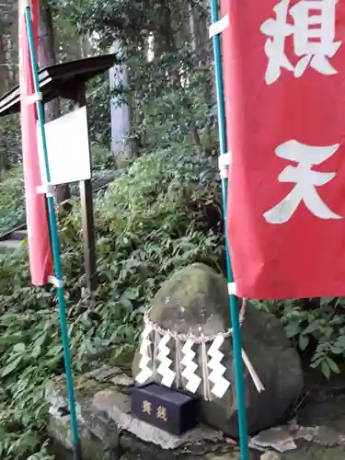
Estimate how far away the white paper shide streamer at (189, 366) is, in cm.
331.4
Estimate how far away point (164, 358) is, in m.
3.449
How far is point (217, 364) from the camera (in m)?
3.204
